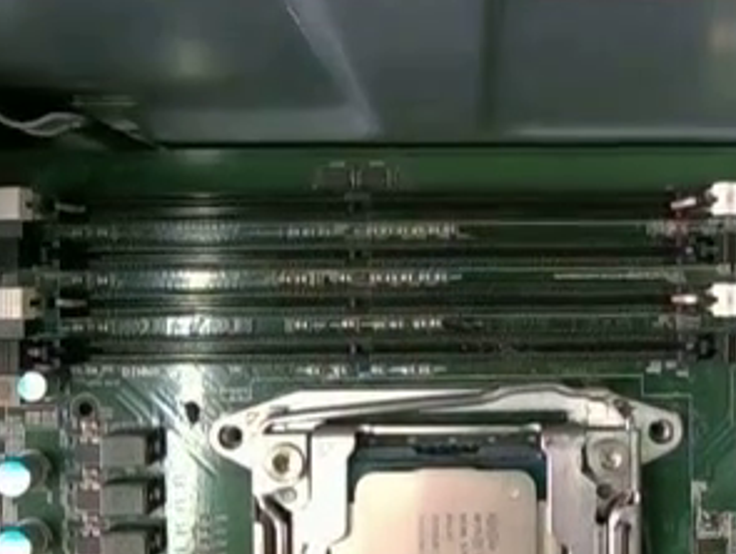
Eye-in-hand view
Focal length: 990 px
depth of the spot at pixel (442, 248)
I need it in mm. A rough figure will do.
215 millimeters
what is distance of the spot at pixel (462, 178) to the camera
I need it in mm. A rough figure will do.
215 millimeters
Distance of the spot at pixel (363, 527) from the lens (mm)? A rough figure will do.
210 millimeters
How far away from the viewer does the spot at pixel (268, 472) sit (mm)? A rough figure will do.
212 millimeters
